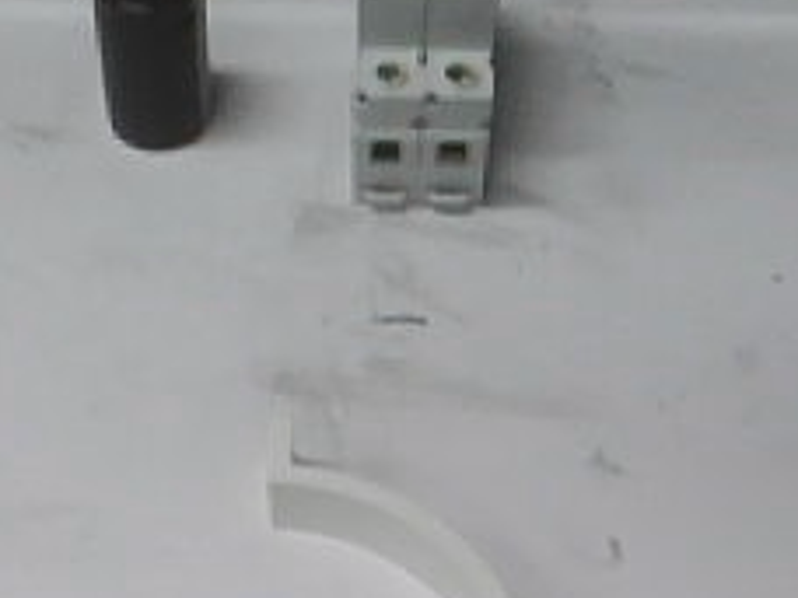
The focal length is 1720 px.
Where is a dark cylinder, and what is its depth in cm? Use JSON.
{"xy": [148, 12], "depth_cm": 44.6}
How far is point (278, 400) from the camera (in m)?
0.439
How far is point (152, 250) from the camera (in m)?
0.467
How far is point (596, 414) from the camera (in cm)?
43.5
